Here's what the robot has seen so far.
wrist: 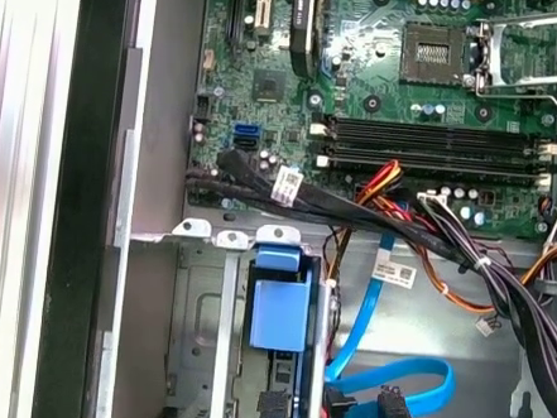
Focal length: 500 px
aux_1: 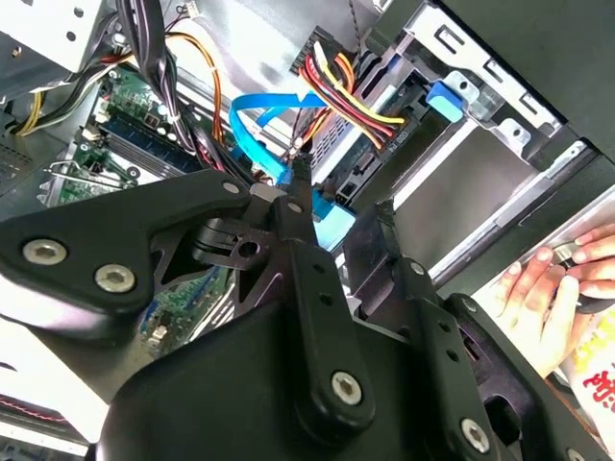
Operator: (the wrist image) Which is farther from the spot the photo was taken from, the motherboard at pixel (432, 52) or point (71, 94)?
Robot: the motherboard at pixel (432, 52)
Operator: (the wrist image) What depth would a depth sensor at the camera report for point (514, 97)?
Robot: around 327 mm
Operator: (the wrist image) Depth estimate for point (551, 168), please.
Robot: around 307 mm
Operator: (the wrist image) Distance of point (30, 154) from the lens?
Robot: around 372 mm
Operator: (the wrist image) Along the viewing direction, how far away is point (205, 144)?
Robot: around 342 mm
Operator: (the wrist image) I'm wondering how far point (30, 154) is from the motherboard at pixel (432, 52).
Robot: around 295 mm
